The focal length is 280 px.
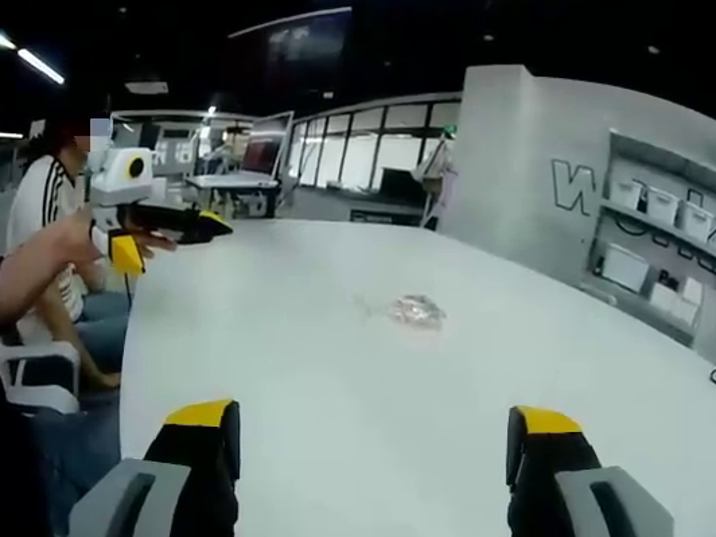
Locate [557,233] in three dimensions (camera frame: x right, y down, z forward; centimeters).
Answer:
(190.7, -35.1, 223.1)

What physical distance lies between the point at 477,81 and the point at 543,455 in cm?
343.2

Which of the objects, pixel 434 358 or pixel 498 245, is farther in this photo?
pixel 498 245

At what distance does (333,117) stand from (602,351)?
230.20 inches

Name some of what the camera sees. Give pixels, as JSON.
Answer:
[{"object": "striped shirt", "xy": [41, 220]}]

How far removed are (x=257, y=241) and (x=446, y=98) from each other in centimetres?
392.0

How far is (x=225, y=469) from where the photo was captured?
6.6 centimetres

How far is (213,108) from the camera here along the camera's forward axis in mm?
4307

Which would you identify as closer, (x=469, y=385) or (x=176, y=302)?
(x=469, y=385)

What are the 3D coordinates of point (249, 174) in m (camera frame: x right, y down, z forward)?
(-0.388, -0.338, 0.928)

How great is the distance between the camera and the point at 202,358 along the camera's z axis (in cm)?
24.0

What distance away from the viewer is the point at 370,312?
0.409 metres

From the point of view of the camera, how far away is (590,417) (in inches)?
8.48

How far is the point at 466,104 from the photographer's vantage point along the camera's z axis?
2604mm

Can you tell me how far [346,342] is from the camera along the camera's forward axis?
32.2 cm

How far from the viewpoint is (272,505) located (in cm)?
12.3

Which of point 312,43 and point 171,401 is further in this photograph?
point 312,43

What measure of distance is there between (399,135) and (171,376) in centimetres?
460.7
